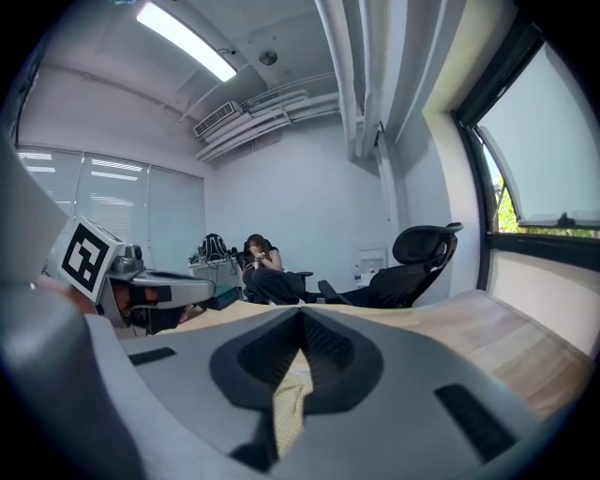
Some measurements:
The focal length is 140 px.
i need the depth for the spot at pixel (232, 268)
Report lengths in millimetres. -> 2064
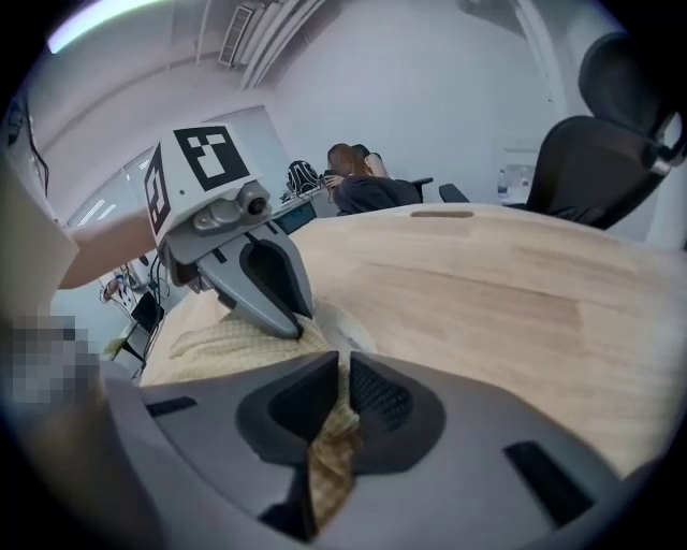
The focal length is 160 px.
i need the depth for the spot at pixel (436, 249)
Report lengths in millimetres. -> 189
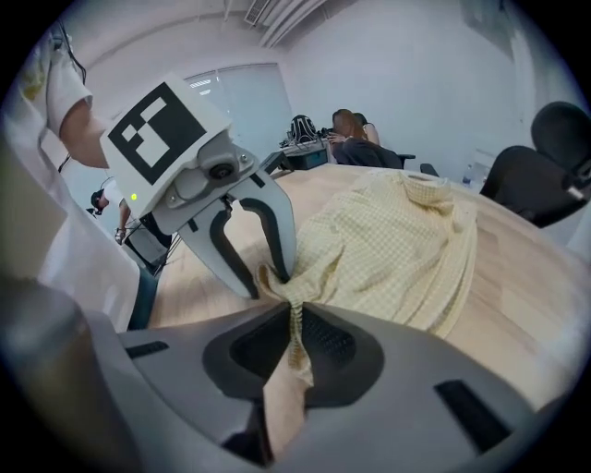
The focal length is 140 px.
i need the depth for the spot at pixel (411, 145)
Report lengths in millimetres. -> 1118
